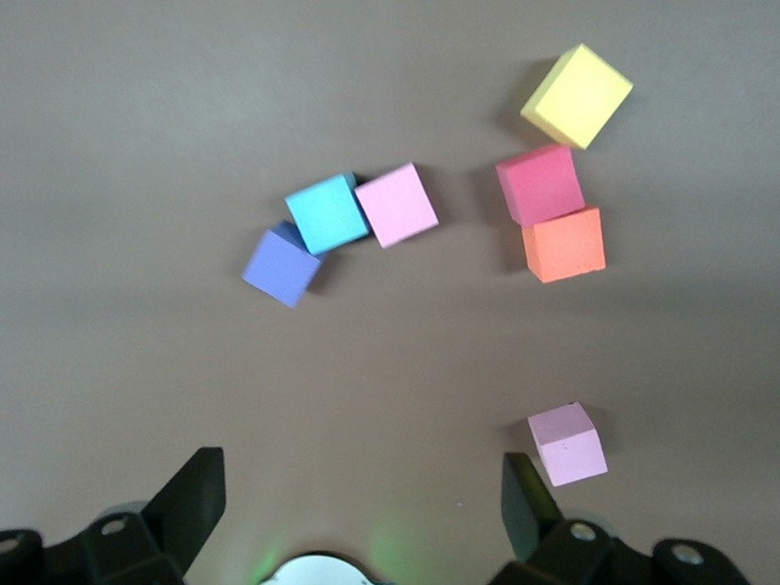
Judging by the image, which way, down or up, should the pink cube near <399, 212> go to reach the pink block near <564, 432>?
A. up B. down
B.
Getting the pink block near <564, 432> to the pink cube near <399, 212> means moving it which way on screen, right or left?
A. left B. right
A.
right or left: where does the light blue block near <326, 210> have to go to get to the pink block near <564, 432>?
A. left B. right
B.
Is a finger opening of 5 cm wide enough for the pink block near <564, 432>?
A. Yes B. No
B.
